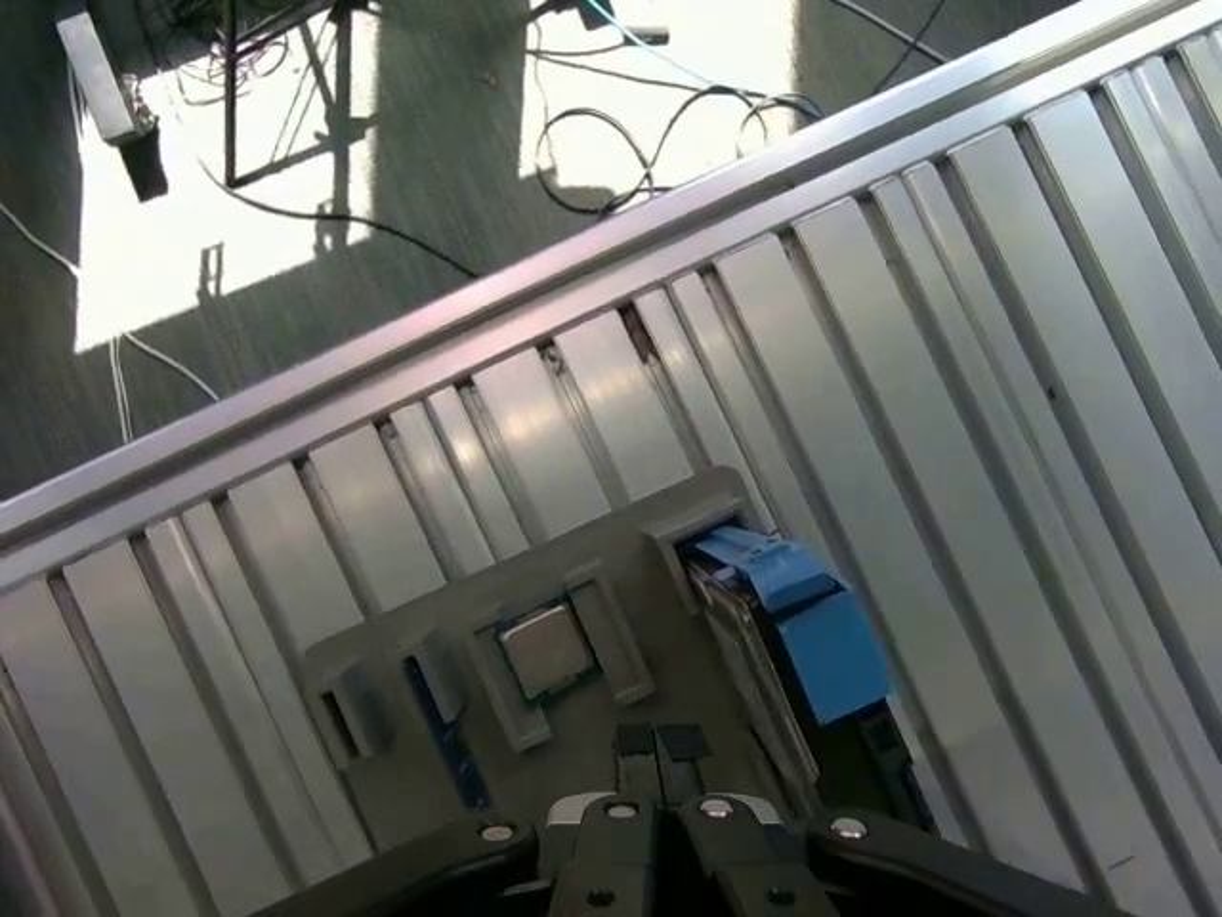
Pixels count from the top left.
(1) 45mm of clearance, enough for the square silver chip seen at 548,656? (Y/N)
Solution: Y
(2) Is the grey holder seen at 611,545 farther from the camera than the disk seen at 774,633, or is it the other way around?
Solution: the grey holder
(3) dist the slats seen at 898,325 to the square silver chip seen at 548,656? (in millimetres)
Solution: 213mm
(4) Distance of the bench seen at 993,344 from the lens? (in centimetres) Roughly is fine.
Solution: 34cm
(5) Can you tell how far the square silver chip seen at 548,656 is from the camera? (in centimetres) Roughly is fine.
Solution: 32cm
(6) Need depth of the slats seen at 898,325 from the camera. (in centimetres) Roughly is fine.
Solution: 34cm
